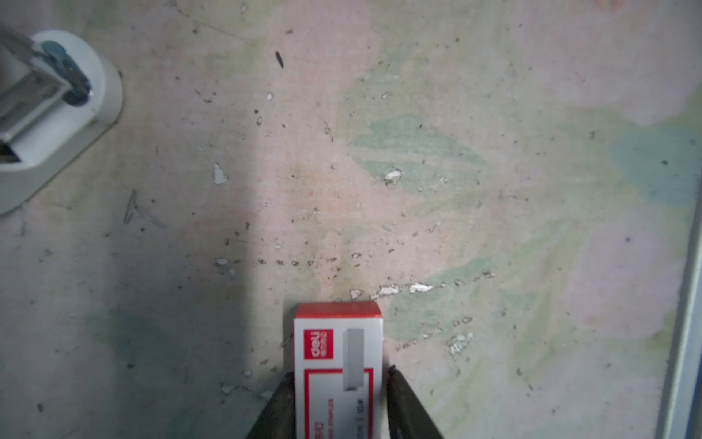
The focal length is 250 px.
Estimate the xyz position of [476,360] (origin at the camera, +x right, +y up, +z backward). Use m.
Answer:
(0.055, -0.046, -0.100)

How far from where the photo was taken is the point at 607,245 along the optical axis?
0.318 feet

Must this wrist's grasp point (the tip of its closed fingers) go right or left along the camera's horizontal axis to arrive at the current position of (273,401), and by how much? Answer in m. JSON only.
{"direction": "left", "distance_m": 0.020}

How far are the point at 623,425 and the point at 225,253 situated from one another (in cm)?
17.9

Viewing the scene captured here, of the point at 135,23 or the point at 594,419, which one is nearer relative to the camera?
the point at 135,23

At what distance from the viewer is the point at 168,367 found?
0.312 feet

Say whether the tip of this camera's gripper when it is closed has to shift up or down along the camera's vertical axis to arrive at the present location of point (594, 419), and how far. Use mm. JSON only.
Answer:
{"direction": "down", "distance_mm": 21}

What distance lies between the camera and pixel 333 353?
0.276ft

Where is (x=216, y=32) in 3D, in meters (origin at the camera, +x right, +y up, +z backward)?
(-0.043, 0.066, -0.084)

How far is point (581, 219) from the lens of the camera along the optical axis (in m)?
0.096

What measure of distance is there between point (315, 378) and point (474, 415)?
71 mm

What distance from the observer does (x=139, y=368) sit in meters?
0.095

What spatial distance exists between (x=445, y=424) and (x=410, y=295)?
0.054 meters

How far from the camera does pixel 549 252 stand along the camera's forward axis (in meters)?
0.096

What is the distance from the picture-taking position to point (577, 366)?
10.2 centimetres

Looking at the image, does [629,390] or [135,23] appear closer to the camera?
[135,23]

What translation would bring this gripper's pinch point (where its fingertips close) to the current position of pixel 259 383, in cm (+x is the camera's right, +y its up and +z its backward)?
(-3.1, -0.2, -0.3)

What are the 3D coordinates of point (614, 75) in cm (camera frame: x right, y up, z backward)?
(10.0, 5.6, -9.1)

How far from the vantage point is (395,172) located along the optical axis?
0.298 ft

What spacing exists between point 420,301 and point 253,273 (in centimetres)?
6.5

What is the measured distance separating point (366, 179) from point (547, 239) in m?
0.075

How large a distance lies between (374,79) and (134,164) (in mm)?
90

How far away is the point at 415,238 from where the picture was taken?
94mm

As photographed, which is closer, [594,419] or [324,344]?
[324,344]

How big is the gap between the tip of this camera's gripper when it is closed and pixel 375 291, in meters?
0.035
